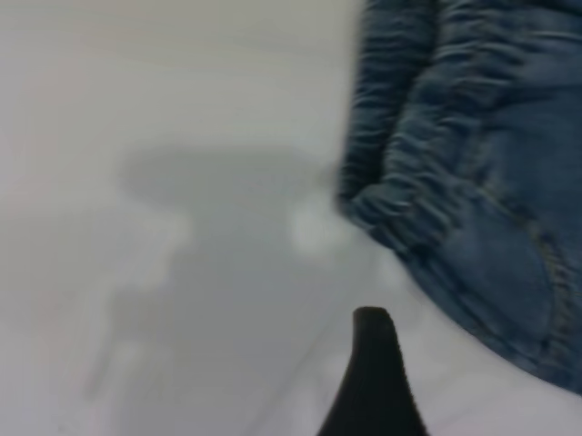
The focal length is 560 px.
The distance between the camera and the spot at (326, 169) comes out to 0.292 meters.
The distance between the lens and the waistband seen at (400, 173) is 0.273 meters.
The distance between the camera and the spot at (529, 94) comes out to 0.288 meters.
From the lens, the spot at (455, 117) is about 0.282 meters away.
